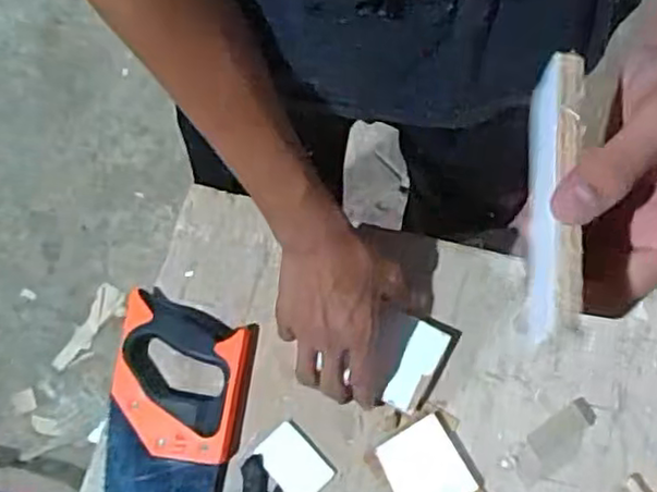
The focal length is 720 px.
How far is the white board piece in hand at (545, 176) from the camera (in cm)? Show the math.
Edges: (554, 56), (553, 338)
Real size ≈ 12.5 cm
Size in the image = √((554 - 553)² + (338 - 56)²) = 282 px
Distance = focal length × real size / size in the image = 720 × 12.5 / 282 = 31.9 cm
